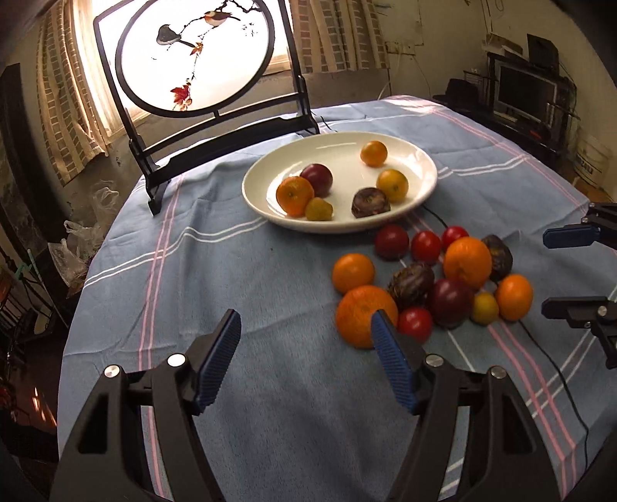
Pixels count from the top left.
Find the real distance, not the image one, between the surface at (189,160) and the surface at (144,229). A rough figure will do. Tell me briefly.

They're about 167 millimeters apart.

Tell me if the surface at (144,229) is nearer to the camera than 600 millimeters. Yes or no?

yes

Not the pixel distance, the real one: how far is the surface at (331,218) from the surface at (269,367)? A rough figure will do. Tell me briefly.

My estimate is 160 millimeters.

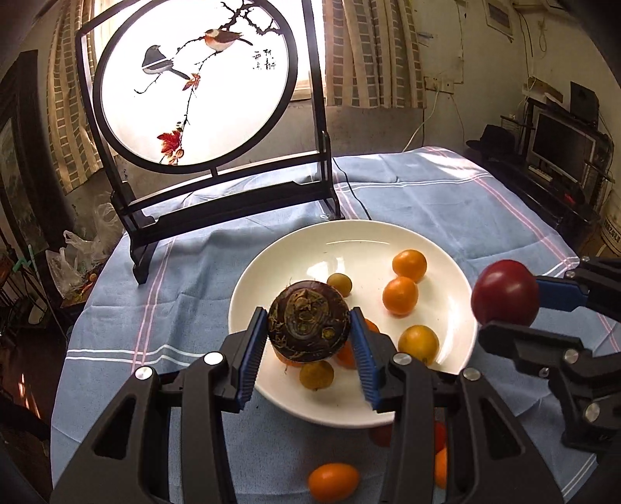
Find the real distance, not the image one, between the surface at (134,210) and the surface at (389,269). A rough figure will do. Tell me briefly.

They're about 399 millimeters apart.

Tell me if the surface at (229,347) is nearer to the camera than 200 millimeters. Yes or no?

yes

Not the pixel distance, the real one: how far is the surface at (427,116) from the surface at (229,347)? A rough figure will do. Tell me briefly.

My estimate is 1232 millimeters.

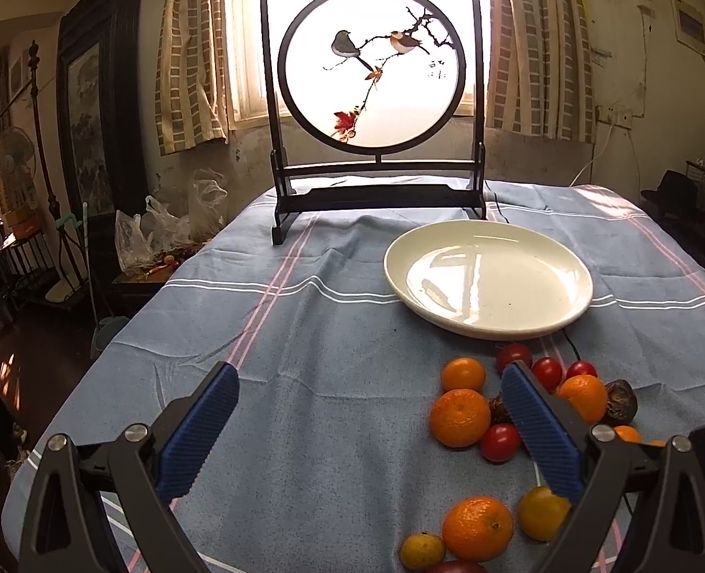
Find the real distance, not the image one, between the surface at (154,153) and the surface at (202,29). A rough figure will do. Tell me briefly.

They're about 679 millimeters apart.

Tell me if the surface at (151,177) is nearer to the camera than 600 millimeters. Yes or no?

no

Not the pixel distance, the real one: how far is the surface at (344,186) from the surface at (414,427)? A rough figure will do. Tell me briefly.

My estimate is 424 millimeters.

